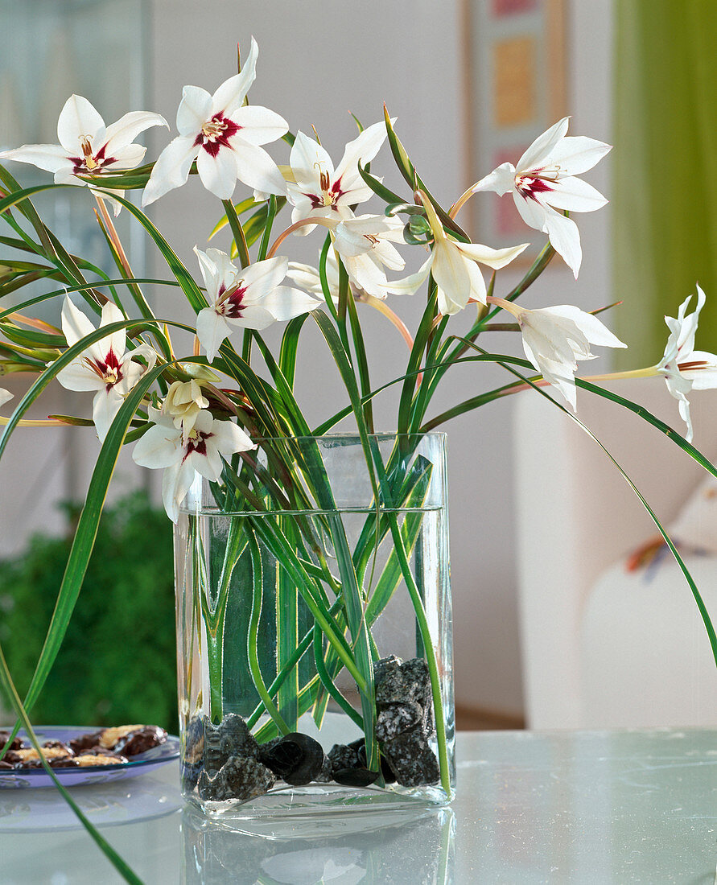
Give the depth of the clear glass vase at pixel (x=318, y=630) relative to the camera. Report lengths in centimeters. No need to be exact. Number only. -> 91
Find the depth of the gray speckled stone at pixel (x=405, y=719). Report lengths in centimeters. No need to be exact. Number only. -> 92
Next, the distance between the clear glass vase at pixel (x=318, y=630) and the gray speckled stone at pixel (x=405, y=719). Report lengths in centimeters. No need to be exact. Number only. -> 7
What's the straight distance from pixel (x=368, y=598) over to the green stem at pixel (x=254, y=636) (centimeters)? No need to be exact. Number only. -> 7
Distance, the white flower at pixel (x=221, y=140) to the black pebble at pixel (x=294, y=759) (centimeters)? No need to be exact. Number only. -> 35
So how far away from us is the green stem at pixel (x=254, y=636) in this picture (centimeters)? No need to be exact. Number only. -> 91
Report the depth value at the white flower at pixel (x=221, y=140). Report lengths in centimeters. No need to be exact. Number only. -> 84
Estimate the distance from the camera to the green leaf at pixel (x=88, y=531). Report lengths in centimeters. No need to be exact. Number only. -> 79
